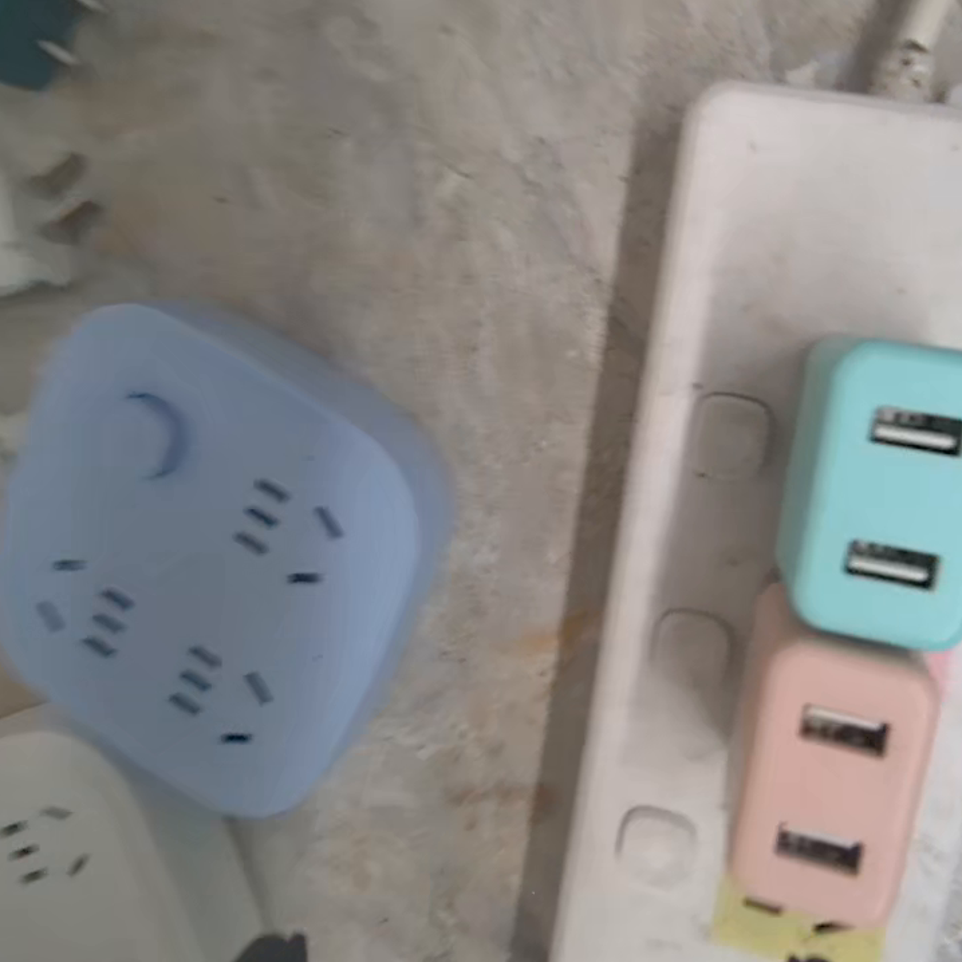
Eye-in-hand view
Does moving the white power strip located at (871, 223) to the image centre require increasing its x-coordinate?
no
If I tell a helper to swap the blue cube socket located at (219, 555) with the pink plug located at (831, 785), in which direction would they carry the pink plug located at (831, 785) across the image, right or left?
left
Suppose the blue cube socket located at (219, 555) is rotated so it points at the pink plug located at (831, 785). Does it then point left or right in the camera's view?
right
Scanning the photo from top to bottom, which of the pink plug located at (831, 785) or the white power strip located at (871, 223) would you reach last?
the pink plug
